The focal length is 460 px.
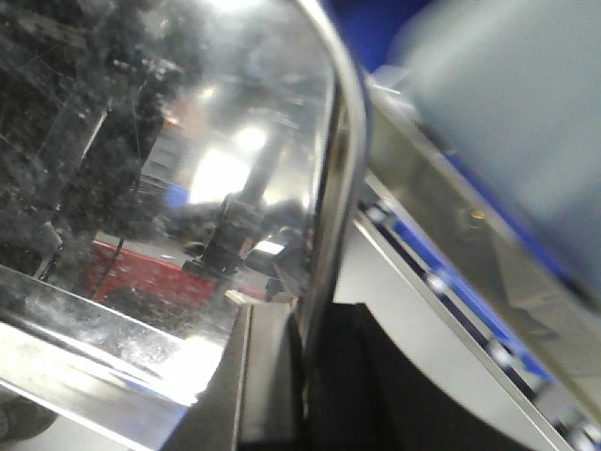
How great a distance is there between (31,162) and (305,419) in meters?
0.18

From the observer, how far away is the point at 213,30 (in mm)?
169

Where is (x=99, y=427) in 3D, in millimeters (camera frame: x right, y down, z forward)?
(-89, 96, 207)

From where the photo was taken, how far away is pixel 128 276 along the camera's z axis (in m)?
0.21

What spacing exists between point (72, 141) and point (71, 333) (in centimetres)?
8.9

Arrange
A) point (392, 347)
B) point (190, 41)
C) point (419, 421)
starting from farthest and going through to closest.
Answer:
point (190, 41), point (392, 347), point (419, 421)

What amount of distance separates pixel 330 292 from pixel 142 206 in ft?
0.41

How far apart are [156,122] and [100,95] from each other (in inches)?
0.95

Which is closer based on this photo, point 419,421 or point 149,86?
point 419,421

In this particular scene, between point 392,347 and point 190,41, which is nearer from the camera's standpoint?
point 392,347

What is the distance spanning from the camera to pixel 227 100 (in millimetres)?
188

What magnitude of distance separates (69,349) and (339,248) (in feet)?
0.57

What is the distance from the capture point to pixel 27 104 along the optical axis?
19.2 centimetres

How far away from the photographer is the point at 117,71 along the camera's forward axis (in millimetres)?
187

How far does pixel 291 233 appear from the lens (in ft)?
0.63

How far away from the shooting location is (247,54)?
17.3cm

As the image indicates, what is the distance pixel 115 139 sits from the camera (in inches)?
7.74

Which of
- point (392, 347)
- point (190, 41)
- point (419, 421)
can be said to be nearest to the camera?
point (419, 421)

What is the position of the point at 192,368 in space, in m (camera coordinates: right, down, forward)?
(-0.050, 0.074, 0.218)

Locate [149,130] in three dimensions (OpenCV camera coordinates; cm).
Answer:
(-6.2, -3.3, 19.3)

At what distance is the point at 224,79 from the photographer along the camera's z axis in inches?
7.18

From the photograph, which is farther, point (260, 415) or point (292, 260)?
point (292, 260)

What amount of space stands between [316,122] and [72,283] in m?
0.13
